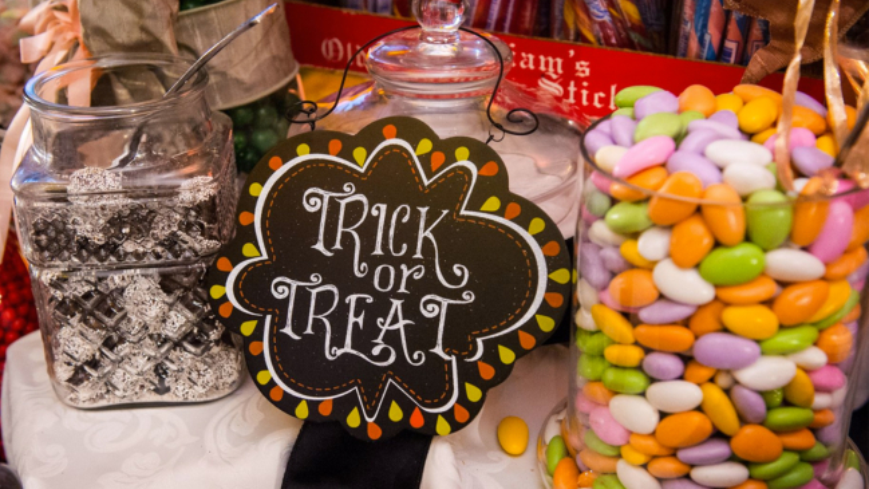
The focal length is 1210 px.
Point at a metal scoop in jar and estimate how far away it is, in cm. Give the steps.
Pixel: (190, 75)
Endpoints: (114, 166), (273, 3)
Span in pixels = sqrt((273 - 114)^2 + (166 - 3)^2) = 228 px
Real span: about 12.9 cm
Depth = focal length * real span / span in pixels = 1210 * 12.9 / 228 = 68.5 cm
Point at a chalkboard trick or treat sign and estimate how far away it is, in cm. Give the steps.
Pixel: (387, 277)
Endpoints: (210, 277), (572, 277)
Span in pixels = 572 - 210 = 362 px
Real span: about 19.7 cm
Depth = focal length * real span / span in pixels = 1210 * 19.7 / 362 = 65.8 cm
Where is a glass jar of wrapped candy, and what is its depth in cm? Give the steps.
Pixel: (127, 232)
Endpoints: (114, 58), (141, 401)
Span in pixels = sqrt((141 - 114)^2 + (401 - 58)^2) = 344 px
Real span: about 19.5 cm
Depth = focal length * real span / span in pixels = 1210 * 19.5 / 344 = 68.6 cm
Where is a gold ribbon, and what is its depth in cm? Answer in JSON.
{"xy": [19, 133], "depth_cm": 77.4}
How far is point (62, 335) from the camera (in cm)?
69.9
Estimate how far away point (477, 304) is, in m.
0.650
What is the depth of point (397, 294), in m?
0.661
